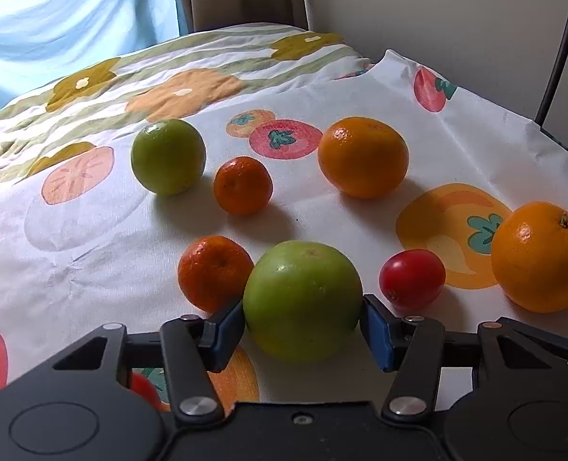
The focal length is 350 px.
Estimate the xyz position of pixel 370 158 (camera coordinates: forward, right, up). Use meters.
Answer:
(0.204, 0.051, 0.043)

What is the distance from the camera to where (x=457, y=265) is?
0.603 feet

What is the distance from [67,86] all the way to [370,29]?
1017mm

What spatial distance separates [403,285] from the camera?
0.520 feet

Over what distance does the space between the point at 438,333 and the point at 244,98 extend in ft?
2.416

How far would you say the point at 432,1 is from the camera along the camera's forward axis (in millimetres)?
707

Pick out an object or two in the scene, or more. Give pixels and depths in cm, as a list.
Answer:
- green apple [302,298]: 12.4 cm
- fruit-print cloth [86,255]: 21.4 cm

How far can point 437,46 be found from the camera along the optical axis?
77.5cm

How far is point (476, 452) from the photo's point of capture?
0.144ft

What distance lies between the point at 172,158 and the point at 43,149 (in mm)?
725

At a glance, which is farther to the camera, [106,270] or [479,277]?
[106,270]

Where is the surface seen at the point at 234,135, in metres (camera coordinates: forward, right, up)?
(0.295, -0.043, 0.082)

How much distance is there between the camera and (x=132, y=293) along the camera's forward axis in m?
0.191

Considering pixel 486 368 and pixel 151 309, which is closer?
pixel 486 368

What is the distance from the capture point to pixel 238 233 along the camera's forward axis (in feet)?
0.711

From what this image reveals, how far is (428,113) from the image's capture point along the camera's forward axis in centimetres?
29.6

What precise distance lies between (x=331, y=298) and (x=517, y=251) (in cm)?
9.7

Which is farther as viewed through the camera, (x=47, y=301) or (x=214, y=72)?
(x=214, y=72)
